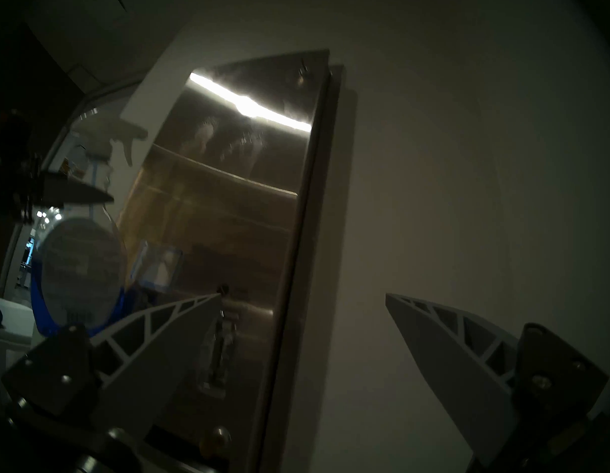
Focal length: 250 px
Input: Let me know the depth of pixel column 232, row 264. (in centimeters)
Output: 28.7 centimetres
Input: For this image, determine the depth of pixel column 149, row 218. (in centimeters)
Output: 34.5 centimetres
Input: How far away does pixel column 123, row 62 sit from the point where this was shot, in centimeters?
Output: 140.8 centimetres
Input: Compare the depth of pixel column 217, row 161 and pixel column 362, row 339; which is closer to the camera?
Output: pixel column 362, row 339
Input: distance pixel column 217, row 161 and pixel column 230, row 227
(in centimeters)
Output: 12.0 centimetres
Input: Please tell me the depth of pixel column 230, row 227 as seen from the camera. (in centimeters)
Output: 30.7 centimetres
Input: I'd like the distance from the camera to pixel column 419, row 158. (in centimeters)
Output: 35.3 centimetres
